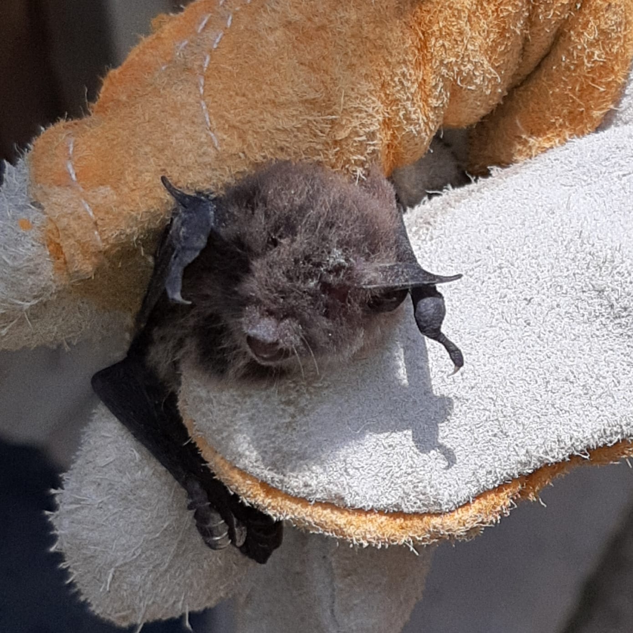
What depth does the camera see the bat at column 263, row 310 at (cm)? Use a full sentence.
The range from the camera to the bat at column 263, row 310 is 12.9cm.

